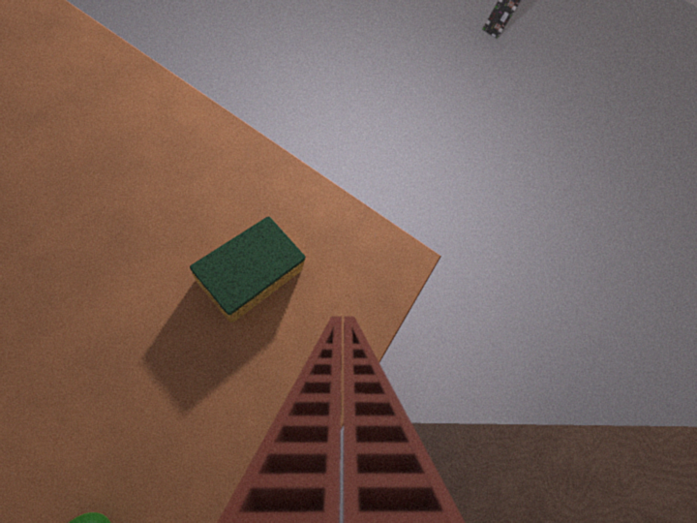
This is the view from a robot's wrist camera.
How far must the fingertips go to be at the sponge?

0.203m away.

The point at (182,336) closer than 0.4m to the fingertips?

Yes

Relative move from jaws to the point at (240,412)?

0.090m to the left, 0.162m down and 0.105m forward, relative to the hand.

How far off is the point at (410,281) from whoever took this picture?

About 0.399m.

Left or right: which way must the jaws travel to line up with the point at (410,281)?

Hmm, right.

